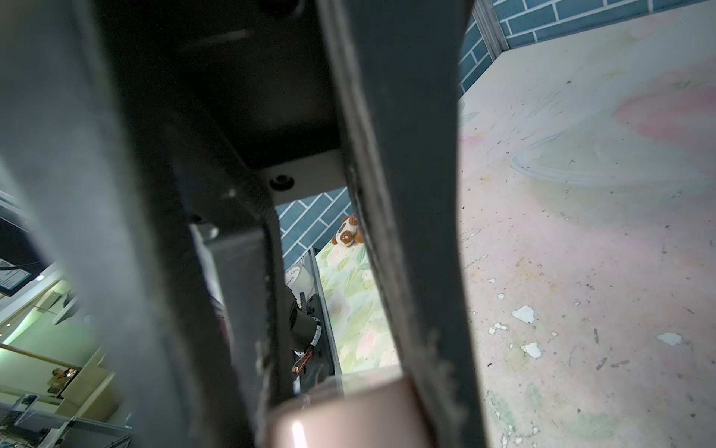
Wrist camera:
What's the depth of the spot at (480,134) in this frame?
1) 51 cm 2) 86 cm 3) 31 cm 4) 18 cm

1

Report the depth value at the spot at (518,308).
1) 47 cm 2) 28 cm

2

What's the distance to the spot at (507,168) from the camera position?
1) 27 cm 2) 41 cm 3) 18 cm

2

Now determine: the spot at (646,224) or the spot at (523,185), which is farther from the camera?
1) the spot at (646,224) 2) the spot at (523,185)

2

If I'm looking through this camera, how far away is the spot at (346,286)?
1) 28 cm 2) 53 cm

2

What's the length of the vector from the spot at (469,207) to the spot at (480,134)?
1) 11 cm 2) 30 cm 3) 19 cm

3

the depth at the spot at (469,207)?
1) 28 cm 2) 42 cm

2

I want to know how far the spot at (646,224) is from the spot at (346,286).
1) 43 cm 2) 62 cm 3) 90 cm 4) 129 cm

1

